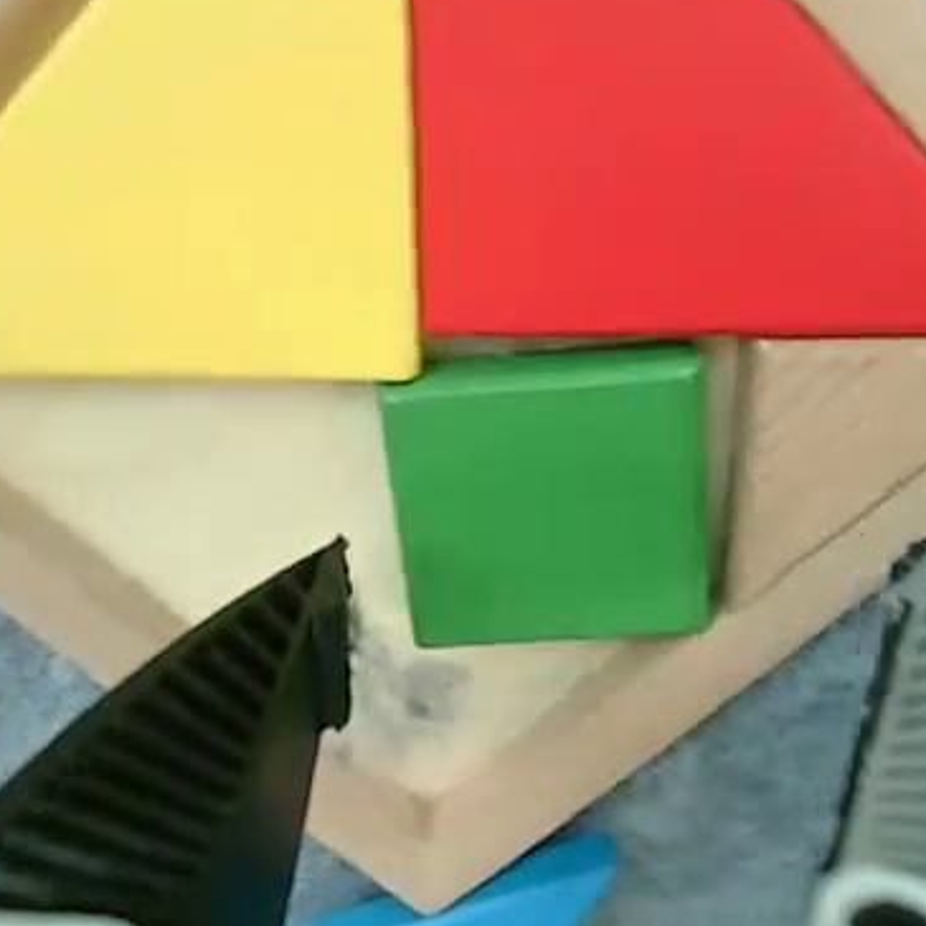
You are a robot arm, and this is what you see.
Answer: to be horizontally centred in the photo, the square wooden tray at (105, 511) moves right.
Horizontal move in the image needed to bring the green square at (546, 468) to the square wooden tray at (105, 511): left.
